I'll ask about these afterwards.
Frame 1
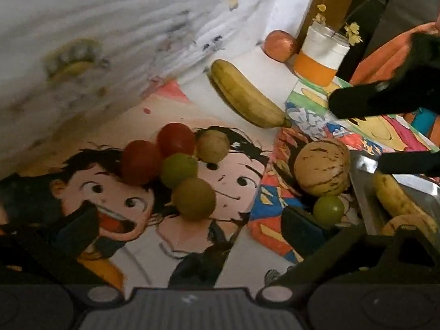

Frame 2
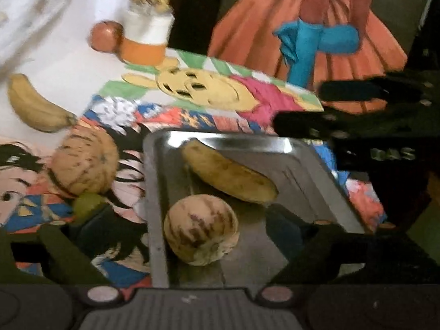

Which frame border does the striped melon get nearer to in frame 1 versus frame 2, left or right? Right
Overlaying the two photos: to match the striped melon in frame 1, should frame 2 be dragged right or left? Right
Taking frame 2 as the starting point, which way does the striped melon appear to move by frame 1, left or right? Right
